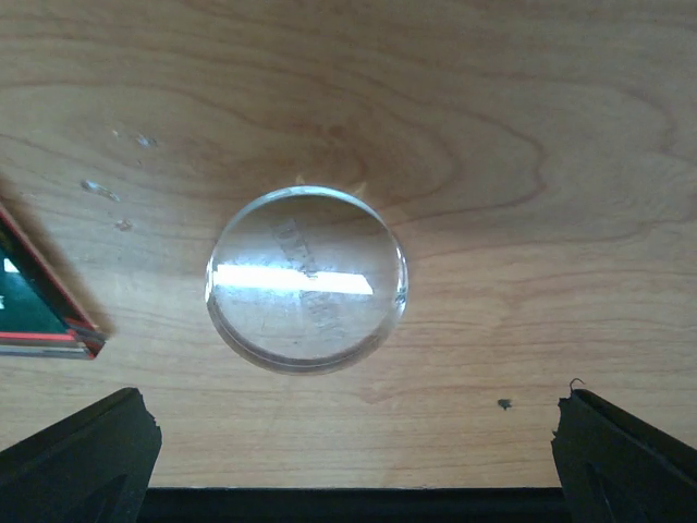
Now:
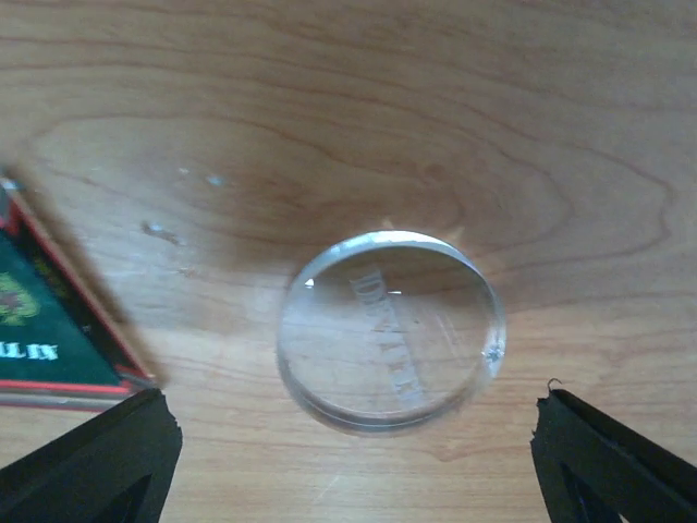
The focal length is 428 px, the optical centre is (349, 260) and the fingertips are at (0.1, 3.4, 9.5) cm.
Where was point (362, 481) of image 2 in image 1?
[296, 424]
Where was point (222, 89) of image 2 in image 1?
[145, 60]
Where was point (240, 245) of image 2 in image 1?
[170, 200]
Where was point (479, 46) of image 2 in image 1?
[366, 23]
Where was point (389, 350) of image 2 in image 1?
[309, 294]
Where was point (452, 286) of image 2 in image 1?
[360, 233]
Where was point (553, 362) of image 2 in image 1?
[459, 306]
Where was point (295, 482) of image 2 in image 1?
[235, 427]
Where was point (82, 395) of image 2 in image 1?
[32, 344]
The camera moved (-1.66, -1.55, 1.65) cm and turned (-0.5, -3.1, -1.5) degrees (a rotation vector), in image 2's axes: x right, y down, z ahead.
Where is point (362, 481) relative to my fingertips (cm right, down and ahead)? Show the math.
Match in image 1: (296, 424)
Lens distortion: small
Corrected for the turn = (296, 424) rotated by (0.5, 3.1, 1.5) degrees = (315, 418)
Parallax in y = 418 - 481 = -63 px
Pixels from centre = 418 - 260 = 158 px
Depth = (focal length * move down - pixels from centre * move ahead) / parallax = (428 * (-1.55) - 158 * 1.65) / (-63) = (-663.4 - 260.7) / (-63) = -924.1 / (-63) = 14.7 cm
Right of the camera = (x - centre x) * depth / focal length = (362 - 349) * 14.7 / 428 = 0.4 cm
Down from the camera = (y - centre y) * depth / focal length = (481 - 260) * 14.7 / 428 = 7.6 cm
From the fingertips = (right, down, depth) - fingertips = (0.4, 7.6, 14.7) - (0.1, 3.4, 9.5) = (0.3, 4.2, 5.2) cm
Would closing now pinch that exact spot? no
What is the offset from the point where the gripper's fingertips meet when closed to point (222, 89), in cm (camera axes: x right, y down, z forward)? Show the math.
Match in image 1: (145, 60)
Lens distortion: small
Corrected for the turn = (145, 60) rotated by (0.5, 3.1, 1.5) degrees = (177, 55)
Parallax in x = 177 - 222 = -45 px
Pixels from centre = 177 - 349 = -172 px
Depth = (focal length * move right - pixels from centre * move ahead) / parallax = (428 * (-1.66) - (-172) * 1.65) / (-45) = (-710.48 - (-283.8)) / (-45) = -426.68 / (-45) = 9.5 cm
Right of the camera = (x - centre x) * depth / focal length = (222 - 349) * 9.5 / 428 = -2.8 cm
Down from the camera = (y - centre y) * depth / focal length = (89 - 260) * 9.5 / 428 = -3.8 cm
From the fingertips = (right, down, depth) - fingertips = (-2.8, -3.8, 9.5) - (0.1, 3.4, 9.5) = (-2.9, -7.2, 0.0) cm
Would closing now pinch that exact spot? no
